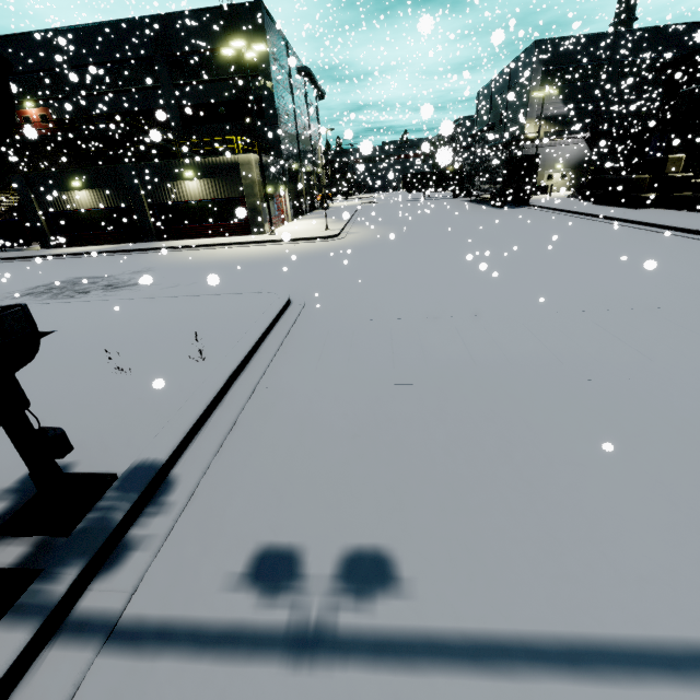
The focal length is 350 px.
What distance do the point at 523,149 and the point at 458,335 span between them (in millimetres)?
45169

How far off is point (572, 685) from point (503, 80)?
62.4 m

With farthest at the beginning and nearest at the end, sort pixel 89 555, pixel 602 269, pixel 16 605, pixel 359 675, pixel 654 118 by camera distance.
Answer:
pixel 654 118, pixel 602 269, pixel 89 555, pixel 16 605, pixel 359 675

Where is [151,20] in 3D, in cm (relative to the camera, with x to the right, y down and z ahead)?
(-1468, -2439, 2589)

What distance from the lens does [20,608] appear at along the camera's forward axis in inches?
103

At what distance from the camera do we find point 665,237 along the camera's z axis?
14531 millimetres

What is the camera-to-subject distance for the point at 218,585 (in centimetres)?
295

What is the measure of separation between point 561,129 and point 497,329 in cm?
4660

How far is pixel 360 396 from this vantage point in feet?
17.8

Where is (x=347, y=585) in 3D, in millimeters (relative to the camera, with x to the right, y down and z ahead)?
(-22, 1937, 2877)

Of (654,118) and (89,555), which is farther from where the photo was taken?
(654,118)

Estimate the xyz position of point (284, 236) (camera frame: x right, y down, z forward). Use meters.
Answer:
(-1.33, -2.31, 7.15)

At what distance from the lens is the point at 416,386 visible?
5559 mm

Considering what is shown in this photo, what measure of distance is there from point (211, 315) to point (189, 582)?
265 inches

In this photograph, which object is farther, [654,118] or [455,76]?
[654,118]

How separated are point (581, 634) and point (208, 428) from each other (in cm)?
438

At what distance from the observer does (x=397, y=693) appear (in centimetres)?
225

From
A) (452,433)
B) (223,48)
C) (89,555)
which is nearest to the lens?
(89,555)

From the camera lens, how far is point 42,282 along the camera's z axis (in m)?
15.6

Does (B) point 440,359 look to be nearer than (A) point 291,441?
No

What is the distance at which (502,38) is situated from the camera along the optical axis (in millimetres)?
4301

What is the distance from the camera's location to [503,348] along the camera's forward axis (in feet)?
21.4

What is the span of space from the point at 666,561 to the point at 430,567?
192 centimetres
